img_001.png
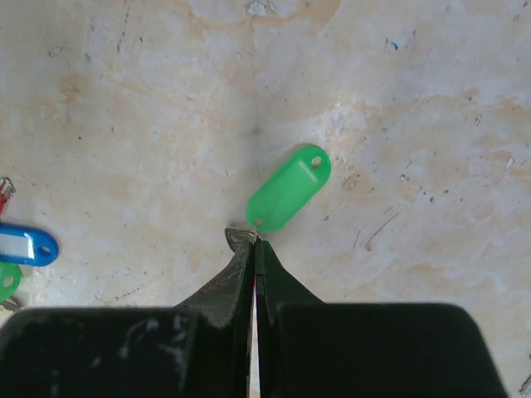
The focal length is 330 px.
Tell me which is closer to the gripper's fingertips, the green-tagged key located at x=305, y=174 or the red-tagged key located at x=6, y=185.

green-tagged key

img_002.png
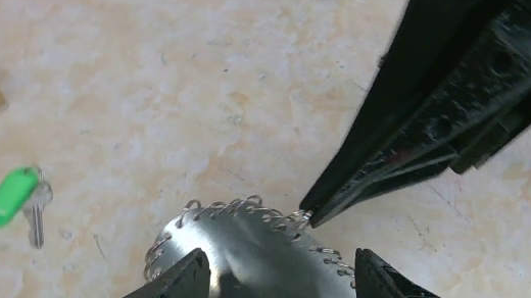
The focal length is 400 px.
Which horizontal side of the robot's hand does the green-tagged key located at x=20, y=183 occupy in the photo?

left

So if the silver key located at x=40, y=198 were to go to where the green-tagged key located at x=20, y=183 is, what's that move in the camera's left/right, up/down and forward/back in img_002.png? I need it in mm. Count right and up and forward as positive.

-13, 11, -3

